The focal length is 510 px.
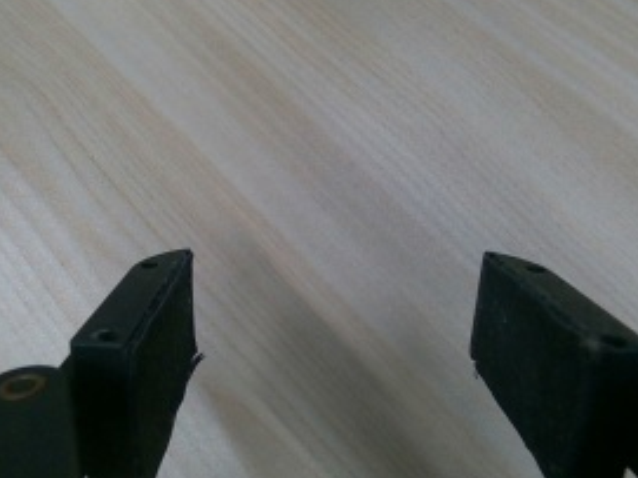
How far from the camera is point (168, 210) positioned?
0.13 metres

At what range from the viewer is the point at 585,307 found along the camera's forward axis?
0.248ft

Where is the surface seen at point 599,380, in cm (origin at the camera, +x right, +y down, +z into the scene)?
(3.5, 1.8, 6.6)

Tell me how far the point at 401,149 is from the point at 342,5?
47mm

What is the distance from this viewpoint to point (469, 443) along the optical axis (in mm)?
122

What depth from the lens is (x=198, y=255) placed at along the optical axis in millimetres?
131

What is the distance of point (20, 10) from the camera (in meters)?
0.15

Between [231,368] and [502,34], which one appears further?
[502,34]

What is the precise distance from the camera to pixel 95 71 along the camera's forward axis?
0.467 ft

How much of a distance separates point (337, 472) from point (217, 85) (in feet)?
0.34

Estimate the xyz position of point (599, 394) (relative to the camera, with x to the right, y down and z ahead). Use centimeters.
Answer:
(3.5, 2.0, 6.7)

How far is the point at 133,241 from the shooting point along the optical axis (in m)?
0.13

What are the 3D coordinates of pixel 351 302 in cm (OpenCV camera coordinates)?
(0.8, 1.6, 12.9)

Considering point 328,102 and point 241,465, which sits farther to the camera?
point 328,102

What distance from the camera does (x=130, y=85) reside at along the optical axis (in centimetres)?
14.2

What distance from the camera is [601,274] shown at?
0.433 feet

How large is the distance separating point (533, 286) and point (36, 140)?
0.13 metres

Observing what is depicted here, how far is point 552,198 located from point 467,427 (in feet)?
0.20

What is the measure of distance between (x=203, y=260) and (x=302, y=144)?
4.1cm

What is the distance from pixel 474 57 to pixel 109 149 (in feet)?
0.34

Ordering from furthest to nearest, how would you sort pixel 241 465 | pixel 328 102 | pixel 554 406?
pixel 328 102, pixel 241 465, pixel 554 406

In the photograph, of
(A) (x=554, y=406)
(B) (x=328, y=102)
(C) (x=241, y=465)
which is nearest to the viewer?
(A) (x=554, y=406)
